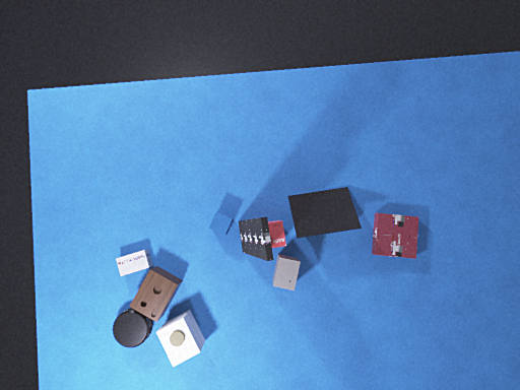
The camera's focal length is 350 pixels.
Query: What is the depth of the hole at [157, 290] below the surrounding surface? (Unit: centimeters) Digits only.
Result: 0.8
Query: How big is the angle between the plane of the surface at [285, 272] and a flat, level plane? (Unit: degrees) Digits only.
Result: 0
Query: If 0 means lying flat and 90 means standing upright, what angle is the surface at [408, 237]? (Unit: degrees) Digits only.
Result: 0
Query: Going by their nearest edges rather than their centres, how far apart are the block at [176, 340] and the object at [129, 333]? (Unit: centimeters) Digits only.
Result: 2.8
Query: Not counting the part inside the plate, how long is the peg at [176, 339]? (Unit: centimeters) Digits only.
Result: 0.6
